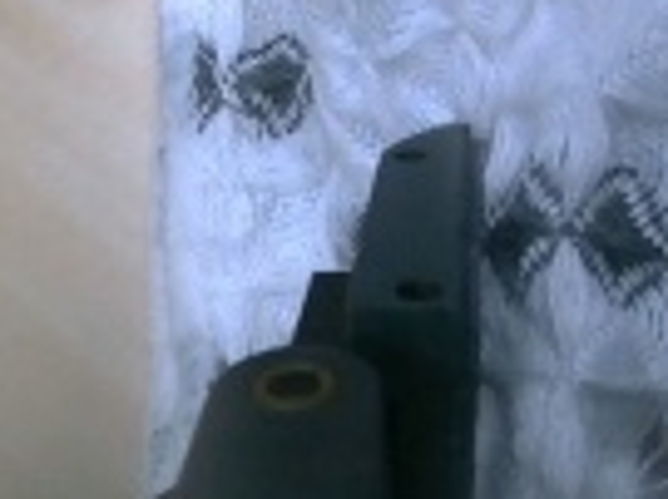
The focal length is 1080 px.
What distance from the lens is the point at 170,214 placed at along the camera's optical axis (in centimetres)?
11.3

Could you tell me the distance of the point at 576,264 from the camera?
0.084 metres

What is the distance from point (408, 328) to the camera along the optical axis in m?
0.074

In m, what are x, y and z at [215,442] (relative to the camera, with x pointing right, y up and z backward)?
(-0.007, -0.012, -0.068)

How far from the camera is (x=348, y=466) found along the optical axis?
6.4 cm

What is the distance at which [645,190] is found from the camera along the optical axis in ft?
0.275

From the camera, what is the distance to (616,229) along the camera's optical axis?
0.274 feet

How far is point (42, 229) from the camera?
0.135 meters

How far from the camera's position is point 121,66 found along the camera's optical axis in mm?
140

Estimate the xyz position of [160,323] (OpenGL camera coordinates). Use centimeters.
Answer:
(-1.7, -0.7, -11.6)

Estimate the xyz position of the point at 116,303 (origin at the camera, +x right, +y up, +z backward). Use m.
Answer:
(-0.024, -0.006, -0.128)

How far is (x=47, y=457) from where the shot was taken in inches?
4.96
